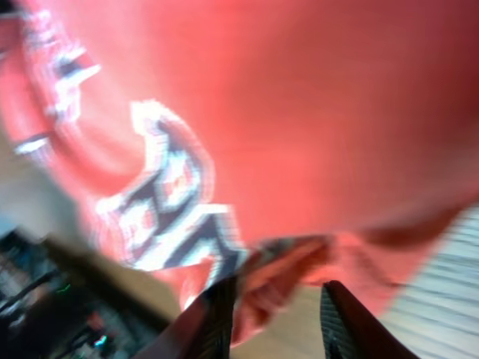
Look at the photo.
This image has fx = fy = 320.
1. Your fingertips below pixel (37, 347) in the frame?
no
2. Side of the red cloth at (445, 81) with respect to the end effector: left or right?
right
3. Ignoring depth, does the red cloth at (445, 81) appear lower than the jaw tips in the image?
no
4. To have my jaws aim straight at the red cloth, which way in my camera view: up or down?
up
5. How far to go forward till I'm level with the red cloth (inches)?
0.4
